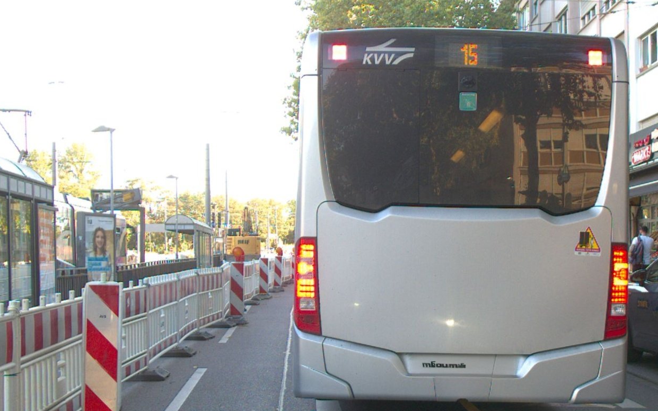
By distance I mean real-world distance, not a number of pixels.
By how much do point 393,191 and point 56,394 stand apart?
2.93 metres

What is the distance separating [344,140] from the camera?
6242 millimetres

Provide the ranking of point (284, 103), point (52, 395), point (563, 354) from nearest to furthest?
point (563, 354) < point (52, 395) < point (284, 103)

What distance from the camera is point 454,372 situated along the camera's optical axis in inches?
240

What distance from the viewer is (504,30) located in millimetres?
6338

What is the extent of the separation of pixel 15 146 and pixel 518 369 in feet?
79.5

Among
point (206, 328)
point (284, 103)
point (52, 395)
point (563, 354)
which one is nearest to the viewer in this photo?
point (563, 354)

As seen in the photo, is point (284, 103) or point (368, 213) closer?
point (368, 213)

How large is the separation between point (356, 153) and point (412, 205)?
1.87ft

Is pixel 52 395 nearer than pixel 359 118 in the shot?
No

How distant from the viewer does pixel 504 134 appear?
20.3 ft

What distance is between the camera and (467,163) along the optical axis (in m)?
6.18

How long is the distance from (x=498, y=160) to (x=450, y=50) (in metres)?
0.84

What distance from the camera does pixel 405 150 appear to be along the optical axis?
6.22m

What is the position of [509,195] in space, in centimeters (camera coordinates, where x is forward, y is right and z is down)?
(615, 131, -7)

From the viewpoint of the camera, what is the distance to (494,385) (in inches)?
240

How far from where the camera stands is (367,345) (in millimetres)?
6144

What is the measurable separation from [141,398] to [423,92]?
4.41 m

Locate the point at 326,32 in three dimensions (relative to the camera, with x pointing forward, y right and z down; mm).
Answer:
(6440, -11, -1224)

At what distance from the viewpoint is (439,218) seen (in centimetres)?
617

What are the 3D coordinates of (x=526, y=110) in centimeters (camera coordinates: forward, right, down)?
(619, 144, -66)

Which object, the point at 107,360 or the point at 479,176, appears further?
the point at 107,360

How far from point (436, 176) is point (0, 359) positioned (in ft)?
10.2
